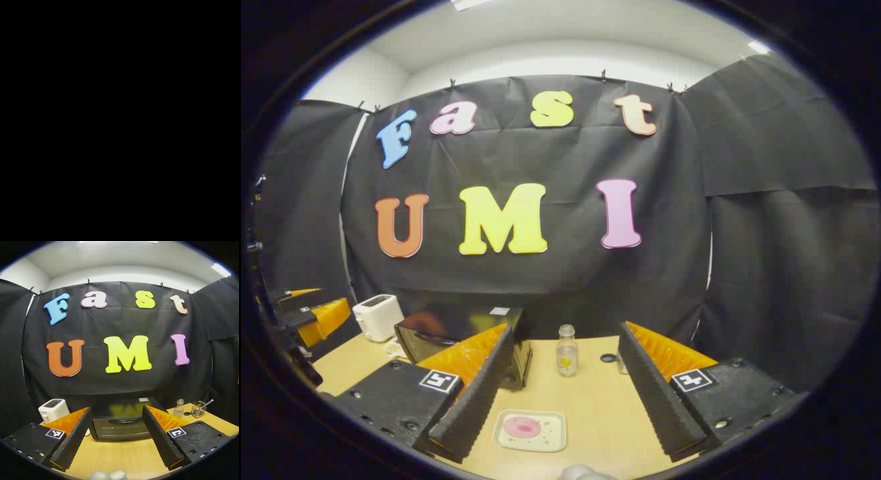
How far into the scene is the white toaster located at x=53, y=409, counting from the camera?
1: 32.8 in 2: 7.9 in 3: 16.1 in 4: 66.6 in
3: 16.1 in
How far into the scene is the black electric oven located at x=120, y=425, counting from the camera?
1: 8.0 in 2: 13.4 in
2: 13.4 in
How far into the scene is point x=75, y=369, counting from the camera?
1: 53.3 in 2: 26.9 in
2: 26.9 in
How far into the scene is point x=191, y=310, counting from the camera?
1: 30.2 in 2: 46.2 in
1: 30.2 in
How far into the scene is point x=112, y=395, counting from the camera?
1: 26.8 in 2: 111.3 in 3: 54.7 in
1: 26.8 in
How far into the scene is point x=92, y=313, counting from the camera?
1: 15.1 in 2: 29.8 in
2: 29.8 in
